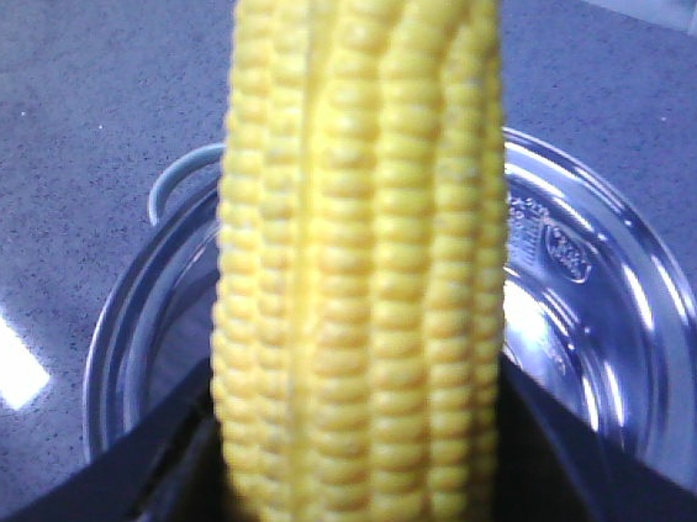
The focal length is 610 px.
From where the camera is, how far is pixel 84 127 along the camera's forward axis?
0.549m

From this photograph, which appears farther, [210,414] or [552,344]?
[552,344]

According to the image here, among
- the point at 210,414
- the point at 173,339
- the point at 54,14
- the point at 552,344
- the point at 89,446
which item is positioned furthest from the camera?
the point at 54,14

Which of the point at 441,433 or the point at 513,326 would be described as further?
the point at 513,326

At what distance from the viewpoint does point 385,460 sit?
3.07 inches

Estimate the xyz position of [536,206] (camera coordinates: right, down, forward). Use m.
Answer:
(0.089, -0.026, 0.289)

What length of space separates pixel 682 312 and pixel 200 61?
0.491 m

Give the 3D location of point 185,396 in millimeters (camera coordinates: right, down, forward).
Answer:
(-23, 19, 88)

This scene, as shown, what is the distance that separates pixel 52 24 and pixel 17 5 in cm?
7.4

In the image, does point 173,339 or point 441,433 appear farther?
point 173,339

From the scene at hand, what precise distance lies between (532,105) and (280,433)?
46.0 cm

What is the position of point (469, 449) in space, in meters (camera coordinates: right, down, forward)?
(0.016, 0.025, 0.083)

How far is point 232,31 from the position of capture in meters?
0.602

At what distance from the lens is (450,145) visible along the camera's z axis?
80mm

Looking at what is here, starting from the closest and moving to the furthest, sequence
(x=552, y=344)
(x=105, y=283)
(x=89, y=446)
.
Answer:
(x=89, y=446) → (x=552, y=344) → (x=105, y=283)

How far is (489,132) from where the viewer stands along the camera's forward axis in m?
0.085

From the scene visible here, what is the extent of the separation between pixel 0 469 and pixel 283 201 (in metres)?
0.385

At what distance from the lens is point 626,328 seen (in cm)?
24.7

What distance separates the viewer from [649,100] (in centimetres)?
47.1

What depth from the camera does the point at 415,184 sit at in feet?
0.257

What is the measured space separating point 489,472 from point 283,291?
33 millimetres

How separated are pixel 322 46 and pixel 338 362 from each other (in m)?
0.040

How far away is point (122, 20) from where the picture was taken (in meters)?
0.641
